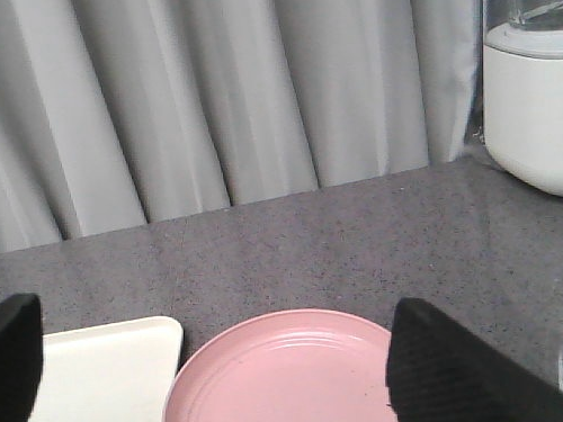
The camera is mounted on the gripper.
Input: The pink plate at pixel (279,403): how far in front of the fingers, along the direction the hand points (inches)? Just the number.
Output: 10.0
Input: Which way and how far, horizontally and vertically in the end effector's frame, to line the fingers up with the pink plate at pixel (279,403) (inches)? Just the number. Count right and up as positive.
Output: 2.0, -9.4
